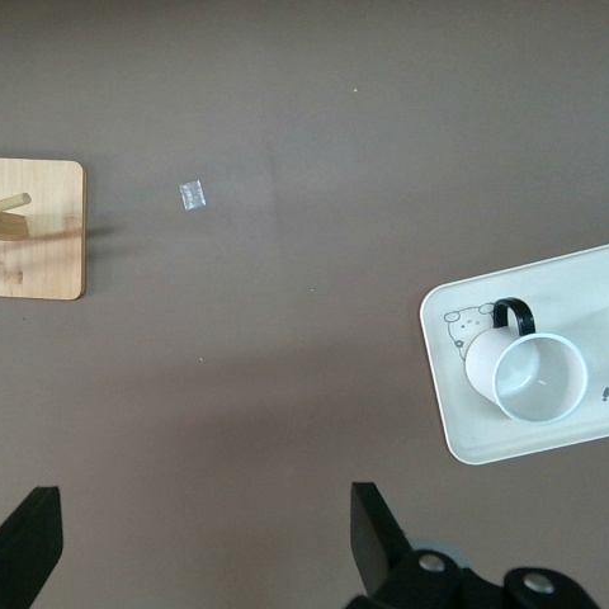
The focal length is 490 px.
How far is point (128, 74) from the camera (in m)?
0.557
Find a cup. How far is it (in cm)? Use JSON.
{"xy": [534, 374], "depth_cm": 57.2}
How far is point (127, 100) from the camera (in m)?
0.560
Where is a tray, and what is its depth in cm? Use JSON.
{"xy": [449, 425], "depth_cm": 57.8}
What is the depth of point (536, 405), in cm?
54.9
